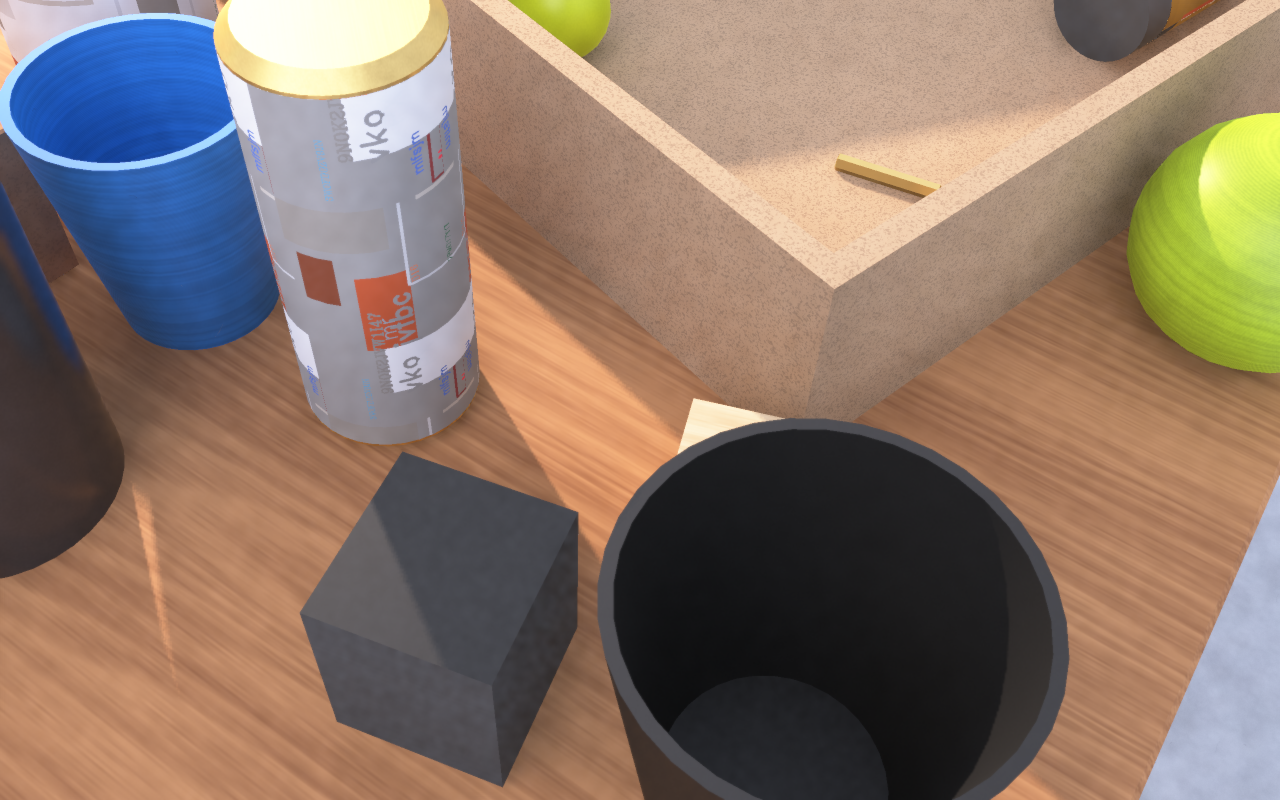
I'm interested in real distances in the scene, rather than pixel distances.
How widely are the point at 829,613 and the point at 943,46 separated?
296 millimetres

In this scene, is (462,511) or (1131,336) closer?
(462,511)

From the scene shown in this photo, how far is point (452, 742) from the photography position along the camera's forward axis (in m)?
0.29

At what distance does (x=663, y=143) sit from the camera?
34.6 cm

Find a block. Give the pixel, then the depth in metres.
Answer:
[447,615], 0.271 metres

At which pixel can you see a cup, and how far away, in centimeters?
(827, 622), 30.3 centimeters

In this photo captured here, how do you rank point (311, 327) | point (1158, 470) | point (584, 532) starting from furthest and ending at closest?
point (1158, 470) > point (584, 532) > point (311, 327)

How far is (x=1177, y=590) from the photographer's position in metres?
0.35

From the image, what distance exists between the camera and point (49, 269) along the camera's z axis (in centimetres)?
40.0

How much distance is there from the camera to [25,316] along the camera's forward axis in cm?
29.4

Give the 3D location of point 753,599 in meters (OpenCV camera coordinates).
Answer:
(0.028, 0.049, 0.299)

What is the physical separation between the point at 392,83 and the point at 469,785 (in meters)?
0.17

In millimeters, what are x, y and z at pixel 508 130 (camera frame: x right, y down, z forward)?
(-44, -90, 410)

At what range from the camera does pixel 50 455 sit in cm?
31.8

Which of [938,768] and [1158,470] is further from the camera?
[1158,470]

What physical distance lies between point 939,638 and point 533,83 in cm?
21.0

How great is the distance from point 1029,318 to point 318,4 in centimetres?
25.2

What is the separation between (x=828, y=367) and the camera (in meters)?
0.34

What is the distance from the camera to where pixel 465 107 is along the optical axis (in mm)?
426
